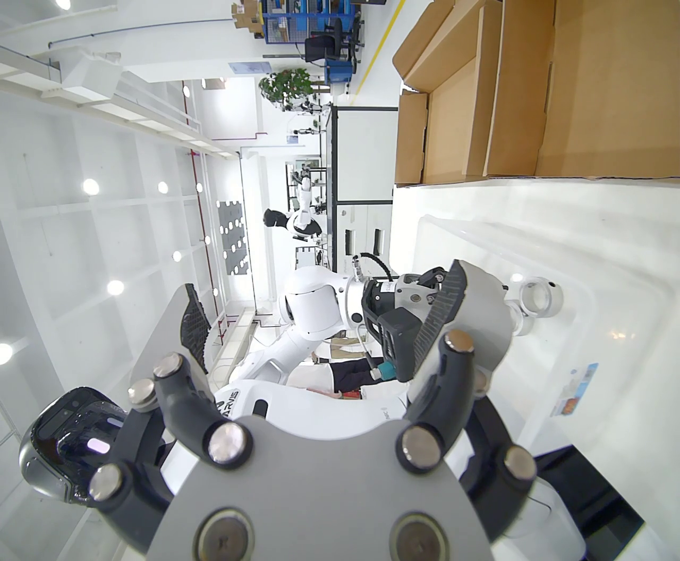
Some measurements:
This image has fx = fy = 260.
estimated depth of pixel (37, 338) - 2922 millimeters.
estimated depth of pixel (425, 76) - 506 millimeters.
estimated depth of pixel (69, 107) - 3156 millimeters.
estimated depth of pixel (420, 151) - 598 millimeters.
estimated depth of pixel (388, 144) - 993 millimeters.
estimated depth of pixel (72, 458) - 386 millimeters.
